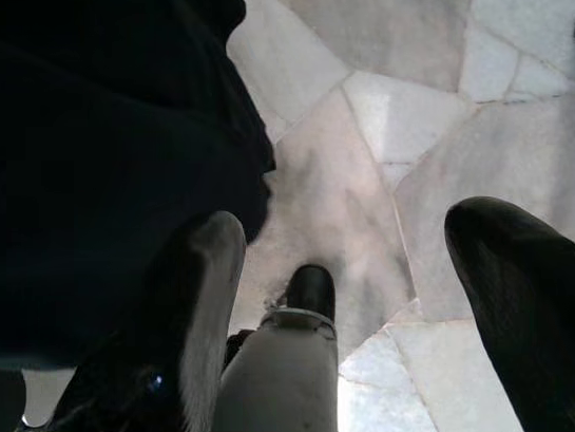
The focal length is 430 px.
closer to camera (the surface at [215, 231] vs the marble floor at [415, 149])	the surface at [215, 231]
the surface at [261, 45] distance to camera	606 mm
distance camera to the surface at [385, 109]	597 mm
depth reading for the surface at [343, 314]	614 mm
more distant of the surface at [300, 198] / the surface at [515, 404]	the surface at [300, 198]
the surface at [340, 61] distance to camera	599 mm
